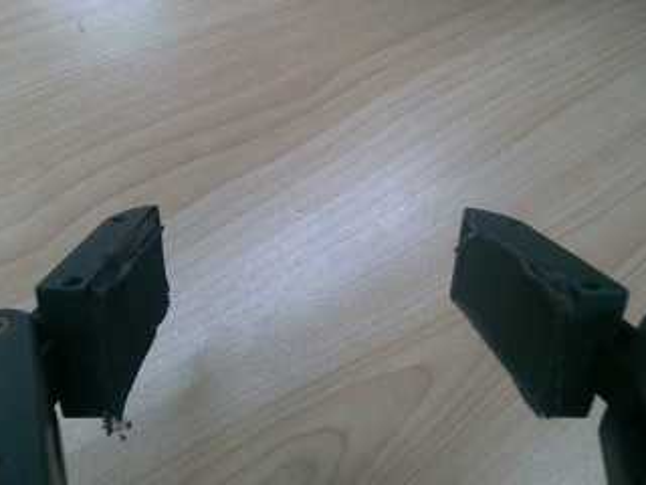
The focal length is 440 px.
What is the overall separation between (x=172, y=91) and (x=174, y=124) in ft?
0.059

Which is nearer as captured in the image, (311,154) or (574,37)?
(311,154)

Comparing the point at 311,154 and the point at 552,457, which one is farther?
the point at 311,154

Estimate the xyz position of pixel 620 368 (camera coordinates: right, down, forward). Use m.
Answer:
(0.047, 0.020, 0.073)

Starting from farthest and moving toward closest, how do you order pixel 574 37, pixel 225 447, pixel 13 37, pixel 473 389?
pixel 574 37, pixel 13 37, pixel 473 389, pixel 225 447

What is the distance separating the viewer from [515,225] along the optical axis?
101mm

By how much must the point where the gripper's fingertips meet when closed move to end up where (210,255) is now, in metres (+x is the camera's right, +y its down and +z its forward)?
(-0.036, 0.009, 0.050)

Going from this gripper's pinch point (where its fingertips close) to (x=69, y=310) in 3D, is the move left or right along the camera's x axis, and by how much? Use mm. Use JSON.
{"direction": "left", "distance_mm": 36}

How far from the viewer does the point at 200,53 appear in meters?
0.199

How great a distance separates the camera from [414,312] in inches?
6.38

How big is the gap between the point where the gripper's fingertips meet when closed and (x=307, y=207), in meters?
0.067

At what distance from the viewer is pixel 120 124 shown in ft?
0.575

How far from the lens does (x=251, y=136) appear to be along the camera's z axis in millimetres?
184

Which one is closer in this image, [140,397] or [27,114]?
[140,397]

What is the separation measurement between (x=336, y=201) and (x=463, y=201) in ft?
0.176

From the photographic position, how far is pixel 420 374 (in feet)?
0.501

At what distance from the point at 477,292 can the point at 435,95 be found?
13.4cm

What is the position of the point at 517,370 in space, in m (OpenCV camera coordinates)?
(0.039, 0.026, 0.091)

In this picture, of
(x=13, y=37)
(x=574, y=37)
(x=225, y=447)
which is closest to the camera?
(x=225, y=447)

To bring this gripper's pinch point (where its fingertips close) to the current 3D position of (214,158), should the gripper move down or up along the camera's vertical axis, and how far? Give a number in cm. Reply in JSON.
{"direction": "up", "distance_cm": 3.0}

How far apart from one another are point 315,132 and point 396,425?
0.391ft

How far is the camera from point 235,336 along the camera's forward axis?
147 millimetres

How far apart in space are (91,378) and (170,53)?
17.0 centimetres

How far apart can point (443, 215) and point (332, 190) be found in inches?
1.81

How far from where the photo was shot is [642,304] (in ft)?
0.590

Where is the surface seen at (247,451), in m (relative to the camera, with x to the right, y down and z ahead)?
(-0.023, 0.064, 0.133)

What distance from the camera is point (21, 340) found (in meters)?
0.063
